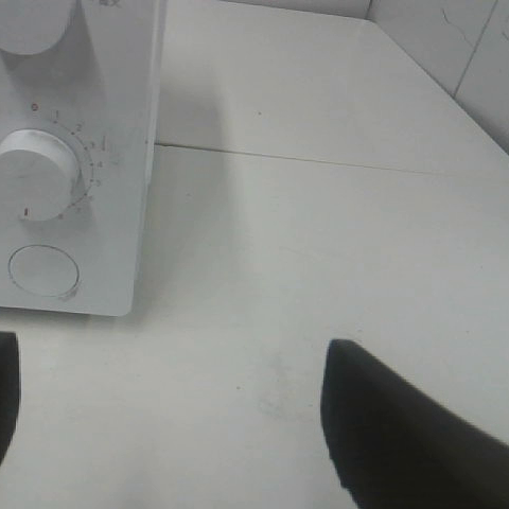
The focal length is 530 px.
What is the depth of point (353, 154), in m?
0.528
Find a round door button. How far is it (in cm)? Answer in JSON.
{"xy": [42, 270], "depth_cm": 27.1}
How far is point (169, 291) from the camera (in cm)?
33.6
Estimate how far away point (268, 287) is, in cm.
34.8
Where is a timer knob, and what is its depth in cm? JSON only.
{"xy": [32, 175], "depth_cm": 22.2}
